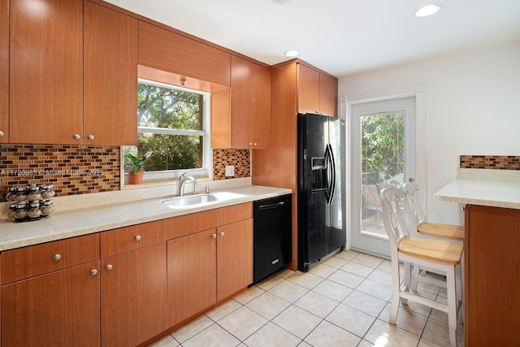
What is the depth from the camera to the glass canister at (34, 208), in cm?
152.4
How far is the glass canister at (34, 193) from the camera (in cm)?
155.8
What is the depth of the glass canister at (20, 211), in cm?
149.2
